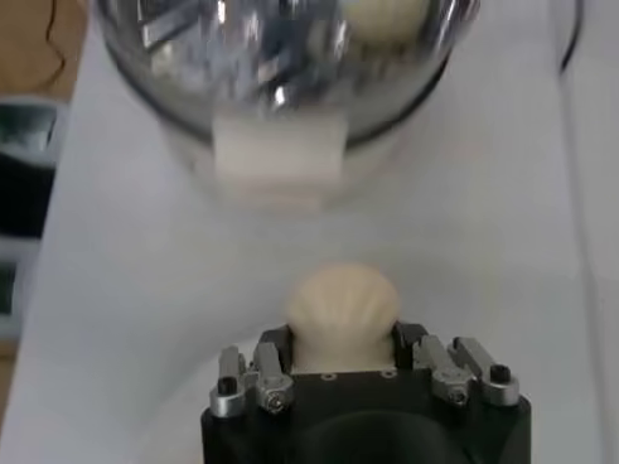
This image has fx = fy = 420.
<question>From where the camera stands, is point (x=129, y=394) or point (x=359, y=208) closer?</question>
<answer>Point (x=129, y=394), I think.</answer>
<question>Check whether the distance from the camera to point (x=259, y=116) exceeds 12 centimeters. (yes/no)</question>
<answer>yes</answer>
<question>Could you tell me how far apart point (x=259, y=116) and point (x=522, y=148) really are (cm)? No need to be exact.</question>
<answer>Around 39 centimeters, point to point.</answer>
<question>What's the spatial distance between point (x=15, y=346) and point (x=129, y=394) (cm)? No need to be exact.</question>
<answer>approx 87 centimeters</answer>
